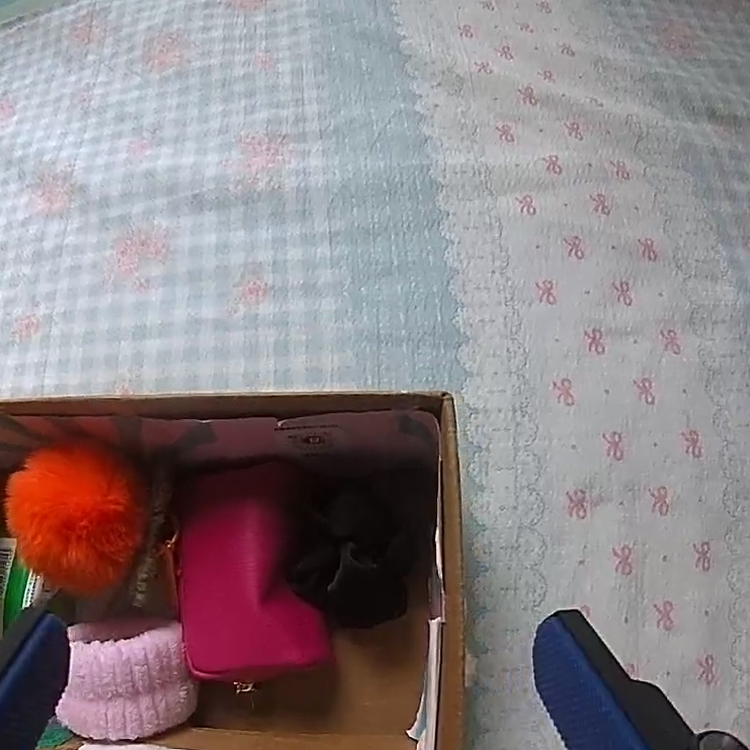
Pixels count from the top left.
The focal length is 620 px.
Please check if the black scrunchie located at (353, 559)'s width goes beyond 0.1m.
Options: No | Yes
No
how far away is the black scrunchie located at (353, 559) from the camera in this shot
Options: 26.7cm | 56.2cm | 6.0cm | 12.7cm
26.7cm
